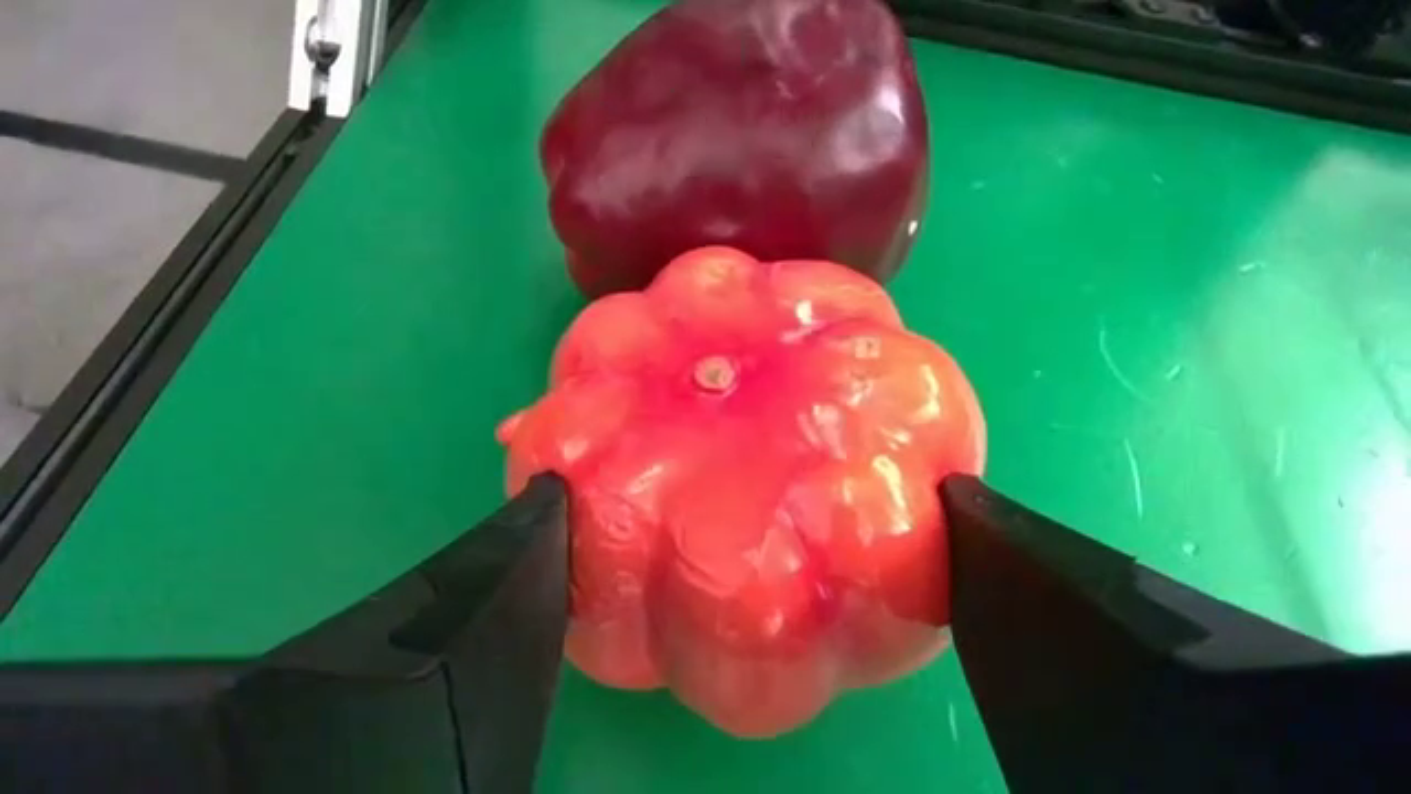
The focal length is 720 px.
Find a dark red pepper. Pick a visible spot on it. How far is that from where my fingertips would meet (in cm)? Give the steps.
Where the fingertips would meet: pixel (771, 517), depth ≈ 10.9 cm
Dark red pepper: pixel (737, 133), depth ≈ 13.3 cm
Ahead = object depth − fingertip depth = 13.3 − 10.9 = 2.4 cm
Right of the fingertips ≈ -0.4 cm
Down from the fingertips ≈ -6.7 cm
Straight-line distance = √(ahead² + right² + down²) = √(2.4² + (-0.4)² + (-6.7)²) = 7.1 cm
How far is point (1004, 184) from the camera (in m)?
0.24
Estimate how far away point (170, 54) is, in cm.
23.2
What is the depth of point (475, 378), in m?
0.17
